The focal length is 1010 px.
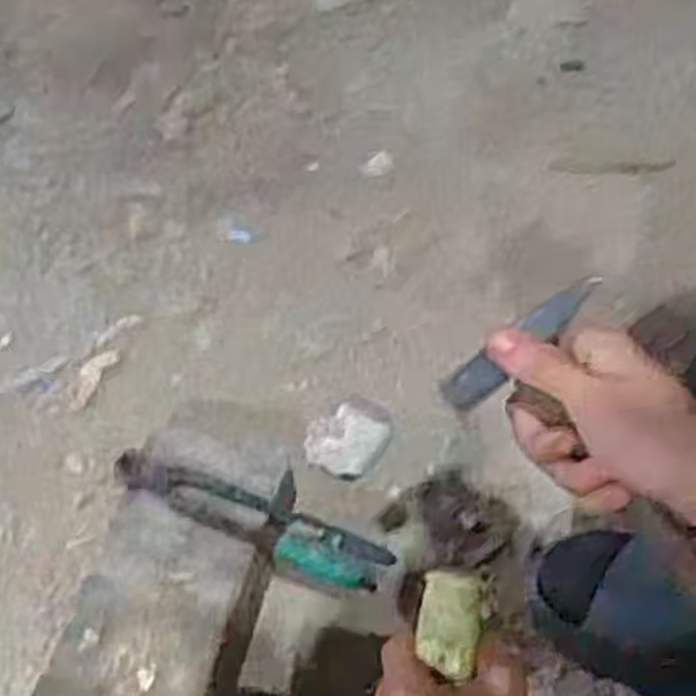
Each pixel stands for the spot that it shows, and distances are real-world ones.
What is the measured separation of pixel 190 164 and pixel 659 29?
1.922 ft

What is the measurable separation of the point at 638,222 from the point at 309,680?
584 millimetres

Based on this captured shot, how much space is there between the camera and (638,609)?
704 millimetres

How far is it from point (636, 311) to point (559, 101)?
336 millimetres

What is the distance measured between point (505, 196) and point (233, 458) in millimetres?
461

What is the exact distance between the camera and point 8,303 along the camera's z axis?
40.03 inches

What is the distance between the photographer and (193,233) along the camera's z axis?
1079mm

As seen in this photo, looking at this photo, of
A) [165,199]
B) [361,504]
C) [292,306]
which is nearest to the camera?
[361,504]

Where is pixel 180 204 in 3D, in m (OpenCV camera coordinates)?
(-0.182, -0.153, 1.106)

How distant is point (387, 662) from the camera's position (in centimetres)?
51.1

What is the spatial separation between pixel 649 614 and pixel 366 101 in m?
0.712

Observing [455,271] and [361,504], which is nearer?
[361,504]

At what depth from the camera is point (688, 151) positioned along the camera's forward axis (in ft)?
3.646

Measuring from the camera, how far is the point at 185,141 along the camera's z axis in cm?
115.9

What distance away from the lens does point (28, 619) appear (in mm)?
764

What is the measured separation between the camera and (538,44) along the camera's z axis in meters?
1.261

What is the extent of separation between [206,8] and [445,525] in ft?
2.842

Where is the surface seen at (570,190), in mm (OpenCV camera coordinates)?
(232, -162, 1079)

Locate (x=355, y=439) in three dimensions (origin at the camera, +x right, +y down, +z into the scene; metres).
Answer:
(0.006, 0.078, 0.844)

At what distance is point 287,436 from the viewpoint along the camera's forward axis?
2.885ft

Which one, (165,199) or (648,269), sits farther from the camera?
(165,199)

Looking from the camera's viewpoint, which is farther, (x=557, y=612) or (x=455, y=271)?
(x=455, y=271)

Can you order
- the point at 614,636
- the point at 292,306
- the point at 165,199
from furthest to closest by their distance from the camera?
the point at 165,199, the point at 292,306, the point at 614,636
